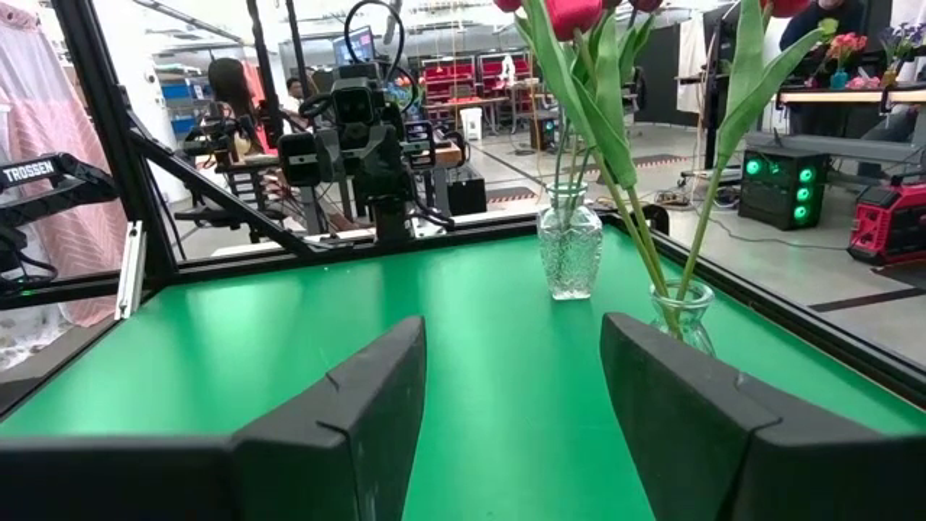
Would a 36 centimetres advance of the TCP along its approach vector fall short of the leaf @ [741, 117]? Yes or no?
No.
State whether the leaf @ [741, 117] appears left or right of the gripper.
Right.
Robot, how far are your fingertips from the slim vase @ [567, 222]? Give it in cm.
44.2 centimetres.
